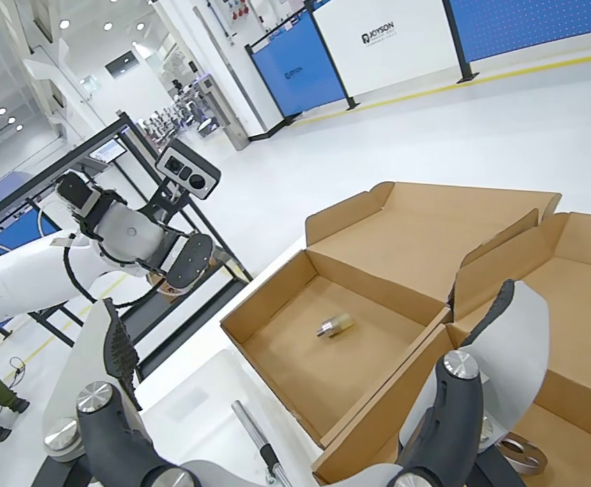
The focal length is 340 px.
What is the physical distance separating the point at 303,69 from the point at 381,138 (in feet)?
5.652

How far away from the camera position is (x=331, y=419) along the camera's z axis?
411 millimetres

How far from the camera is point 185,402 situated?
0.539m

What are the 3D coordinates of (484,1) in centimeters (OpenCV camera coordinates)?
(142.3, -185.0, 244.2)

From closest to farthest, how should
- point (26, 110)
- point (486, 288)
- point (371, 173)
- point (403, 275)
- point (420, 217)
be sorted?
point (486, 288) < point (403, 275) < point (420, 217) < point (371, 173) < point (26, 110)

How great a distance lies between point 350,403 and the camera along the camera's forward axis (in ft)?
1.360

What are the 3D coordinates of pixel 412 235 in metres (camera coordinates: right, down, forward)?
(0.188, -0.019, 0.554)

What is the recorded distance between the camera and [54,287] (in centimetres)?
42.7

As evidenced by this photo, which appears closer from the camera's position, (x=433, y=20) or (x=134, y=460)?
(x=134, y=460)

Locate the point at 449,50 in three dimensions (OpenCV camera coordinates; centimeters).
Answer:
(130.1, -167.9, 282.9)

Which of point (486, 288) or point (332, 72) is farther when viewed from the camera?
point (332, 72)

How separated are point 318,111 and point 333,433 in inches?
178.99

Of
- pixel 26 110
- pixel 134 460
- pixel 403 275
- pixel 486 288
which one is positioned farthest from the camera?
pixel 26 110

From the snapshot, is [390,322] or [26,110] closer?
[390,322]

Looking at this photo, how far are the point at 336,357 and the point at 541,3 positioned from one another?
305.5 cm

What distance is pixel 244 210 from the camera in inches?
115.69

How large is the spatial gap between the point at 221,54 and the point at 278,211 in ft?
6.793

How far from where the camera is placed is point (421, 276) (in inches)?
17.47

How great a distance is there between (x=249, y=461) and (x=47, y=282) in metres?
0.342

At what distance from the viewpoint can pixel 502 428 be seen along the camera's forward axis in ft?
0.239

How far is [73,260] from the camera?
419 mm

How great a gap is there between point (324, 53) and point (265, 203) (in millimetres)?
1933

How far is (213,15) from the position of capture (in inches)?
132.96
